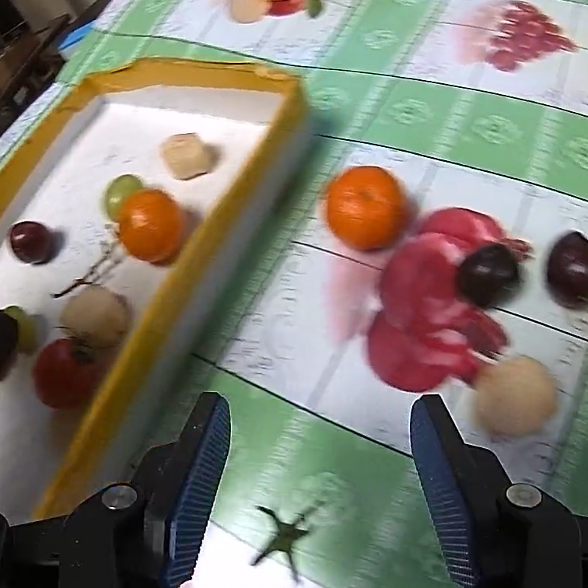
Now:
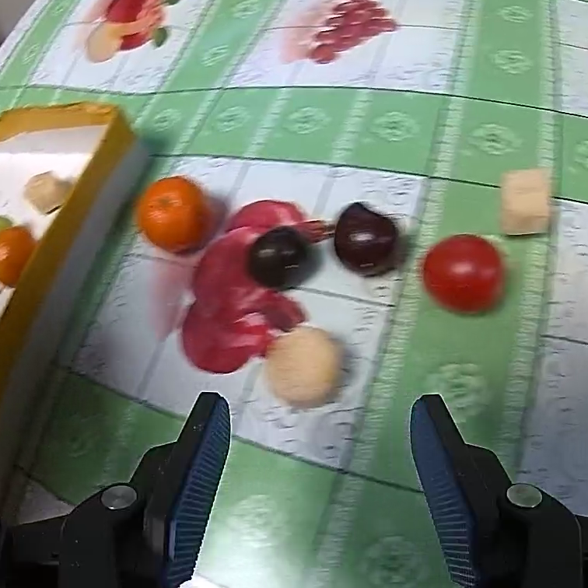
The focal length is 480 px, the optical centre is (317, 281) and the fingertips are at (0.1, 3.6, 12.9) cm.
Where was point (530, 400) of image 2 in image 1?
out of view
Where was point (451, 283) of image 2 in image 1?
out of view
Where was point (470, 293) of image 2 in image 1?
out of view
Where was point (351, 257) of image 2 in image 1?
[565, 287]
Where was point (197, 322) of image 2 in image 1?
[385, 331]
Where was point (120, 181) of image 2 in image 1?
[287, 158]
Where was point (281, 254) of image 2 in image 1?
[496, 274]
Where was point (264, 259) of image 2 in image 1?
[479, 277]
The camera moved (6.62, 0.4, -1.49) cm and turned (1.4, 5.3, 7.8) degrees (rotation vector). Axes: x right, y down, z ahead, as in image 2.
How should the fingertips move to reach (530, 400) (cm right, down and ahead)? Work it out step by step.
Match in image 1: out of view, so can't triangulate
Depth ~ 16.1 cm
Right of the camera ~ 7.9 cm
Down from the camera ~ 4.4 cm
Offset = (right, down, depth) - fingertips = (7.9, 4.4, 16.1) - (0.1, 3.6, 12.9) = (7.8, 0.8, 3.2) cm
Would the fingertips close on that exact spot? no
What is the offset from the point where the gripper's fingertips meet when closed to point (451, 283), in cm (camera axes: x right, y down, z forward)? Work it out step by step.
Match in image 1: out of view, so can't triangulate
Depth ~ 16.7 cm
Right of the camera = (x - centre x) * depth / focal length = (451 - 317) * 16.7 / 480 = 4.7 cm
Down from the camera = (y - centre y) * depth / focal length = (283 - 281) * 16.7 / 480 = 0.1 cm
Offset = (right, down, depth) - fingertips = (4.7, 0.1, 16.7) - (0.1, 3.6, 12.9) = (4.6, -3.5, 3.8) cm
Would the fingertips close on that exact spot? no
